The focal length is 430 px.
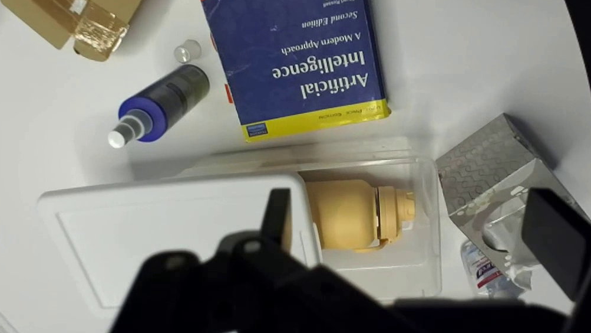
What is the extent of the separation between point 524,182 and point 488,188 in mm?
36

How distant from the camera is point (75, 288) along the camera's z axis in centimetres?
77.8

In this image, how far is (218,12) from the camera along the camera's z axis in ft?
1.601

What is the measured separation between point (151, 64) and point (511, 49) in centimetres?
45.5

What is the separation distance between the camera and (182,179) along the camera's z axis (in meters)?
0.495

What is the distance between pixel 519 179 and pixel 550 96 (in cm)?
15.9

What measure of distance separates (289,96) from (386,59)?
133 millimetres

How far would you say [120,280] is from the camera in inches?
22.20

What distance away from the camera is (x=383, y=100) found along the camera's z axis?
19.70 inches

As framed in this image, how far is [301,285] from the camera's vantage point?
0.305ft

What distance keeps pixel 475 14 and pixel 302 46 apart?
0.210 meters

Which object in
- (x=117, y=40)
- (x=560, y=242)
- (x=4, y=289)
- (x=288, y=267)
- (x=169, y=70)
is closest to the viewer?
(x=288, y=267)

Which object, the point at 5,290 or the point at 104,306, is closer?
the point at 104,306

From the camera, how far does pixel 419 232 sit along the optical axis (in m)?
0.615

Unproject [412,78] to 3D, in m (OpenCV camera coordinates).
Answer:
(0.148, -0.112, 0.537)

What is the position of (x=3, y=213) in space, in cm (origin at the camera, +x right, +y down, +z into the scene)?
(-46.5, 7.4, 72.8)

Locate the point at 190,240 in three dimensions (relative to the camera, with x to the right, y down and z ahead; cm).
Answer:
(-12.3, 8.6, 52.1)

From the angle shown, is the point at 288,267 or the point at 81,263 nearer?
the point at 288,267

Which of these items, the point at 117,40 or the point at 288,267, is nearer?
the point at 288,267

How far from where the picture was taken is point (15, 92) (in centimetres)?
62.5

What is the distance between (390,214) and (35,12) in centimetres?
48.6

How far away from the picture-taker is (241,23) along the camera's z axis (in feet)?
1.601

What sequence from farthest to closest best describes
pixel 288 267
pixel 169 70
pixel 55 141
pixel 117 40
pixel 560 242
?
pixel 55 141
pixel 169 70
pixel 117 40
pixel 560 242
pixel 288 267
